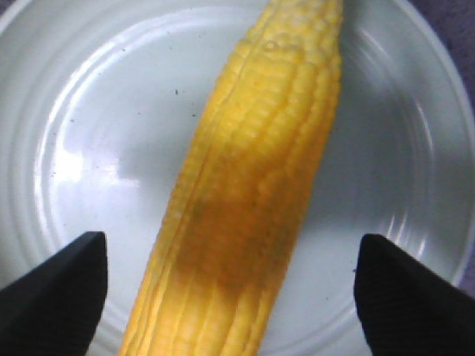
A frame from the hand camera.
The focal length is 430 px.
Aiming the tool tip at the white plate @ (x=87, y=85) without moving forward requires 6 centimeters left and 4 centimeters up.
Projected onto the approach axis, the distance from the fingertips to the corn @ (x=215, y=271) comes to 1 centimeter.
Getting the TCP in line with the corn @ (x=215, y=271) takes 1 centimeter left and 1 centimeter down.
